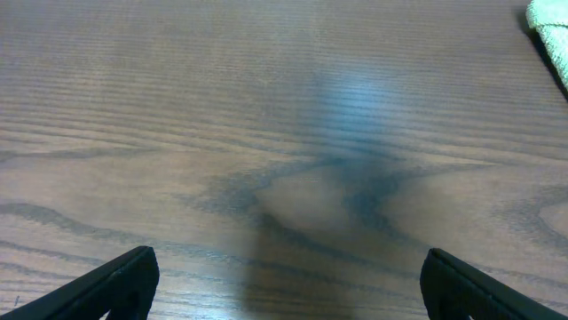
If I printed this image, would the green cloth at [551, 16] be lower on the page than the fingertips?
no

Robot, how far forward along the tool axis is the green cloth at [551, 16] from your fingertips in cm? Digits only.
21.6

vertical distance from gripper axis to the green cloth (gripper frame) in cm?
up: 7.5

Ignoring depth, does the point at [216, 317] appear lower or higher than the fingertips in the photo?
lower

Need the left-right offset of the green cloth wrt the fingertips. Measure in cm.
right: 23.7

